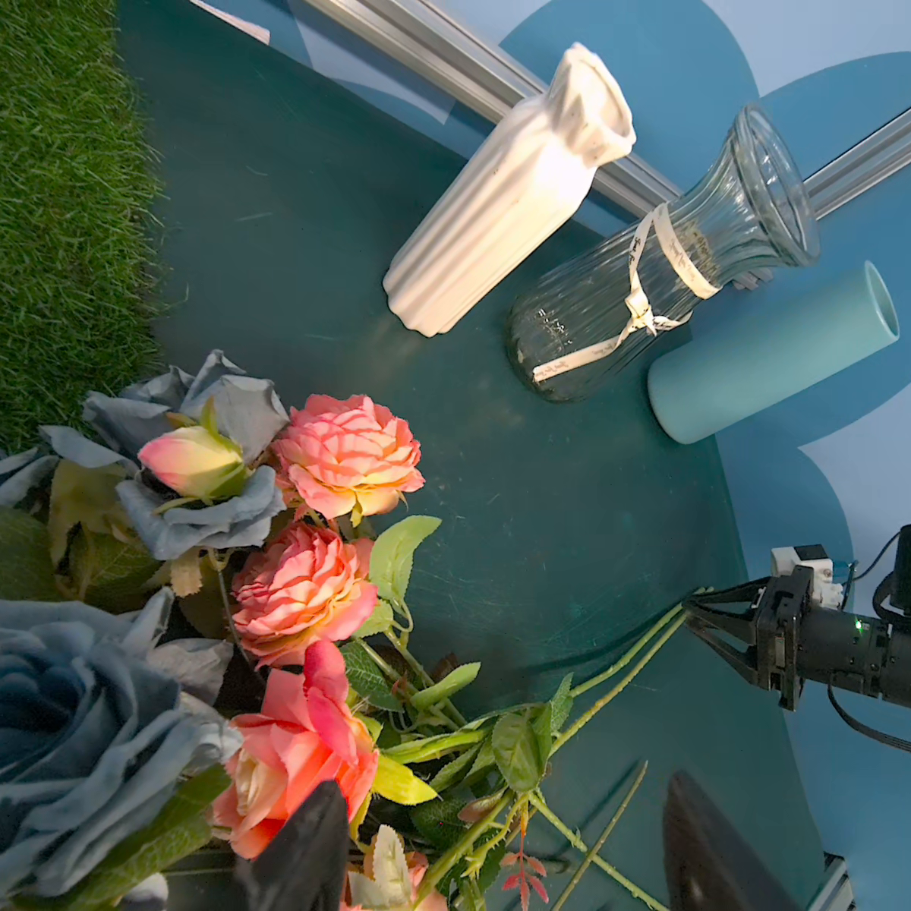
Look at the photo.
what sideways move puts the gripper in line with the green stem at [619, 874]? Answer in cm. Probably 8.3 cm to the right.
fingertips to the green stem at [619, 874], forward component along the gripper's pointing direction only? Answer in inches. Approx. 6.0 in.
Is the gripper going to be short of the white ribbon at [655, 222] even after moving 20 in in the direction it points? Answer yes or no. no
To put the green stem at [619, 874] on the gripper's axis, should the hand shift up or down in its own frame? In the end effector's frame, the vertical direction toward the green stem at [619, 874] is down.
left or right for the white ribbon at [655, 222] My answer: right.
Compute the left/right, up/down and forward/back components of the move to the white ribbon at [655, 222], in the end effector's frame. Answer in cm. Move the gripper 9.8 cm to the right, 8.6 cm up and 30.9 cm forward.
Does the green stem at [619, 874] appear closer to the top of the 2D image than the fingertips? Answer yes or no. No.
